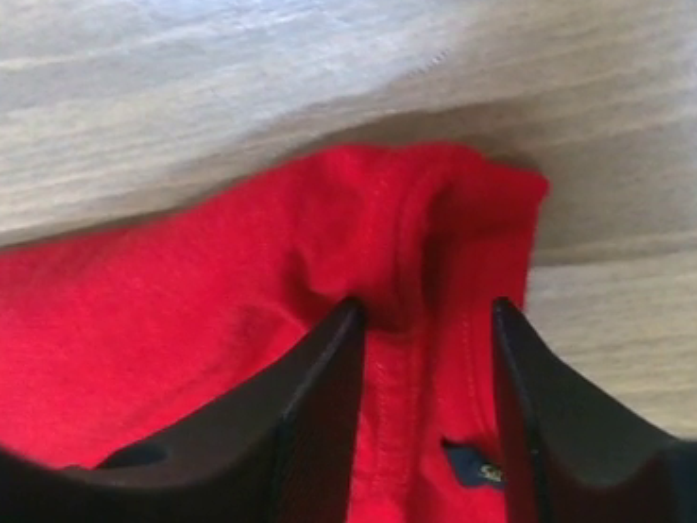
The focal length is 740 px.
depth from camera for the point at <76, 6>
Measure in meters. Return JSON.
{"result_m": 0.159}

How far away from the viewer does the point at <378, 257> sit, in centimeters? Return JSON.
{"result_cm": 15.4}

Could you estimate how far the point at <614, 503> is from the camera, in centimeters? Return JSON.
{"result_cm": 4.2}

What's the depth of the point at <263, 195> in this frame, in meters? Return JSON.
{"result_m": 0.161}

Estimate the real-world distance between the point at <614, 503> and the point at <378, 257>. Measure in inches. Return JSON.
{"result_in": 4.5}

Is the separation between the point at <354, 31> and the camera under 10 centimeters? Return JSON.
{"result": false}

